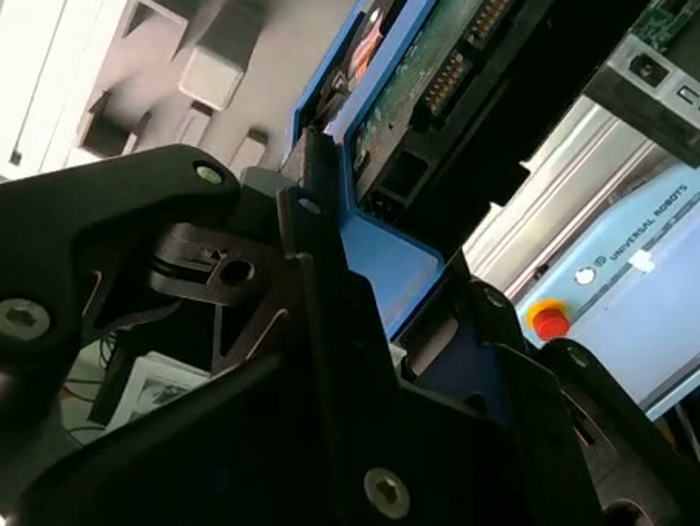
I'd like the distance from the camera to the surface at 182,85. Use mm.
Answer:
309 mm
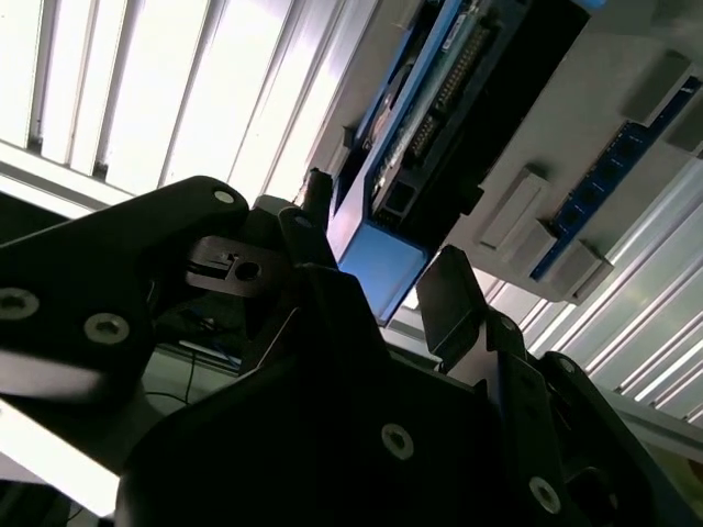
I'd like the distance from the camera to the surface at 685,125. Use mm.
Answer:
242 mm
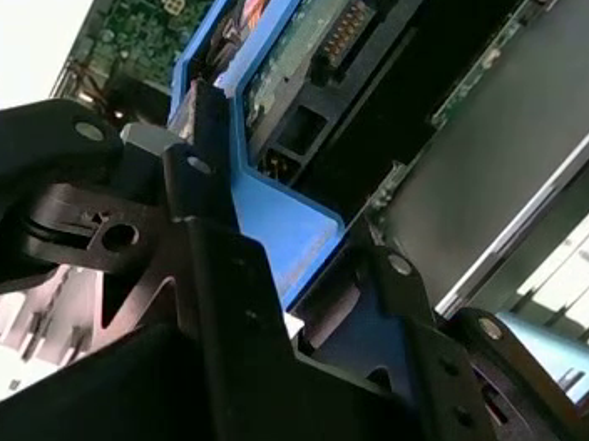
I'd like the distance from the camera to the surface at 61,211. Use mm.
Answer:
102 mm
